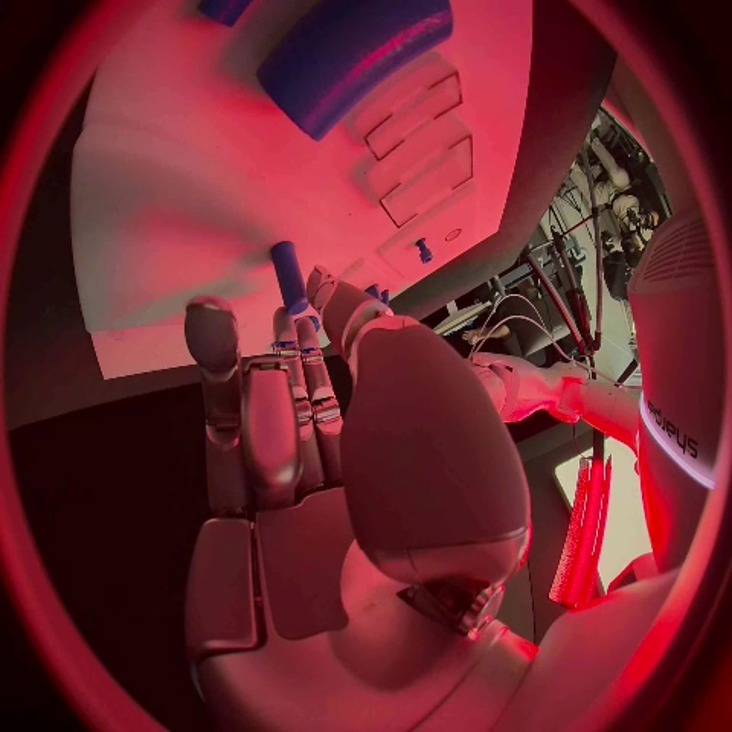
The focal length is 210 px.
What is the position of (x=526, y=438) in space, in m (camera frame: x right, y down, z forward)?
(2.577, 0.909, 2.480)

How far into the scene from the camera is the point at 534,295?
1.068 metres

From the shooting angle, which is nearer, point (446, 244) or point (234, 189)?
point (234, 189)

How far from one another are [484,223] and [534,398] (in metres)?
0.307

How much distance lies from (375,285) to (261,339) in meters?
0.159

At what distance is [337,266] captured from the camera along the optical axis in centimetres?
19.2

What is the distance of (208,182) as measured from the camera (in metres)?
0.066

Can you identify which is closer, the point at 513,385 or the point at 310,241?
the point at 310,241

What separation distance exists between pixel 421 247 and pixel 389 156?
119 mm

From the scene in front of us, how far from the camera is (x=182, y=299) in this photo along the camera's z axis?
11.7 centimetres

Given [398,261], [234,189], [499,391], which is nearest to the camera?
[234,189]

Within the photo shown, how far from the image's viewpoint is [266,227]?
11.2 centimetres

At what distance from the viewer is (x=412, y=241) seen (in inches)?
7.70

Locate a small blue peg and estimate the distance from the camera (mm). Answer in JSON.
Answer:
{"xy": [287, 273], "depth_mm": 116}

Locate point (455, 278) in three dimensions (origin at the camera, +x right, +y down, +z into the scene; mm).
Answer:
(209, -153, 408)

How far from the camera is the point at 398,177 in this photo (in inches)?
3.97

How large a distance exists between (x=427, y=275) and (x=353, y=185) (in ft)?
0.758

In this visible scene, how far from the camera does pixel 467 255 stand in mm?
312
